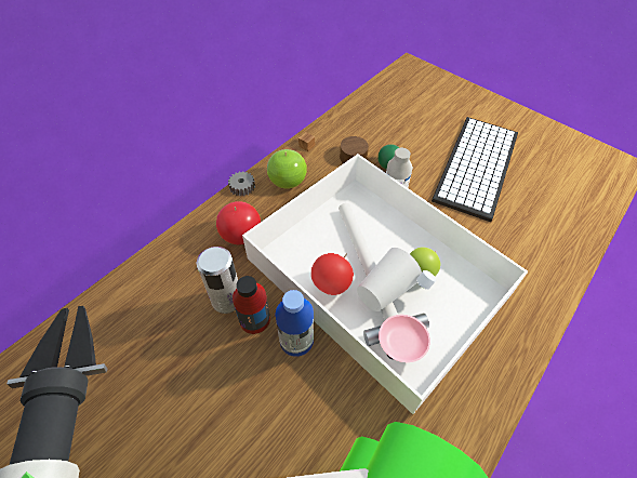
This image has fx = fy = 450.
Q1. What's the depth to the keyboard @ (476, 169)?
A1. 98.0 cm

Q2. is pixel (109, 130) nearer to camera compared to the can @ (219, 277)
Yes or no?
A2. no

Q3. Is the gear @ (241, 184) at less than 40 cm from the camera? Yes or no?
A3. no

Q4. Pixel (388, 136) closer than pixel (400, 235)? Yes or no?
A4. no

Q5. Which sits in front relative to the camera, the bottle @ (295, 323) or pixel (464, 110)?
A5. the bottle @ (295, 323)

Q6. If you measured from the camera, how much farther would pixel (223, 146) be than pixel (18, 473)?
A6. 170.2 cm

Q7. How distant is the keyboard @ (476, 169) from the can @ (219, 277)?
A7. 62.0 cm

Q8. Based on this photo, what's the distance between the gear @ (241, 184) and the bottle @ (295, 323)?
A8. 38.9 cm

